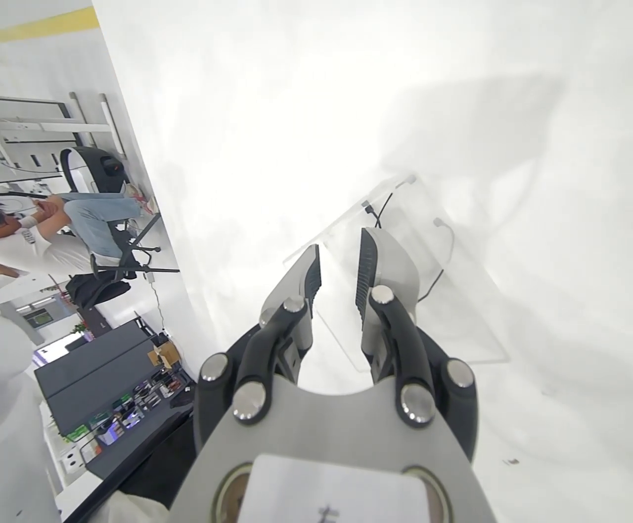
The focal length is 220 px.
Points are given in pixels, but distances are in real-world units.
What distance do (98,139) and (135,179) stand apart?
0.610 metres

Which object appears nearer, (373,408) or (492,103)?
(373,408)

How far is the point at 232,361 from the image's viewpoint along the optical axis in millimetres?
71

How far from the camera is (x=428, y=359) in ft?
0.221

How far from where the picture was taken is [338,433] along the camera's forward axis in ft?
0.169

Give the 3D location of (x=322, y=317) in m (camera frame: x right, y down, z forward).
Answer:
(-0.012, 0.071, 0.213)

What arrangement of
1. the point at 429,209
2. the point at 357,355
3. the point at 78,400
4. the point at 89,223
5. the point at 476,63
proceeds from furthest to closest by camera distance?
1. the point at 78,400
2. the point at 89,223
3. the point at 357,355
4. the point at 429,209
5. the point at 476,63

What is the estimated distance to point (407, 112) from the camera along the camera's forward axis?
0.374ft

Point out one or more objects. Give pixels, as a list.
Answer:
- clear sheet [460, 307]
- zip tie [370, 209]

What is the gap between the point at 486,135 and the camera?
0.330ft

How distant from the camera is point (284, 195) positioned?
18.2 cm

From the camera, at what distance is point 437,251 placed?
13.1 cm

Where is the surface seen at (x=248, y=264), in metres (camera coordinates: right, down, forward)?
(-0.100, 0.023, 0.252)

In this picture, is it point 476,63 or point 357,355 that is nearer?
point 476,63

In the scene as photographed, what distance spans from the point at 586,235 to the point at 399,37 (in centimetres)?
12.3

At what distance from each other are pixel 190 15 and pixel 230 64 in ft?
0.176

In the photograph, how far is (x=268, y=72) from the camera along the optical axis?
150mm

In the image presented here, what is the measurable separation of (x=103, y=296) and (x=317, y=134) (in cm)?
256.1
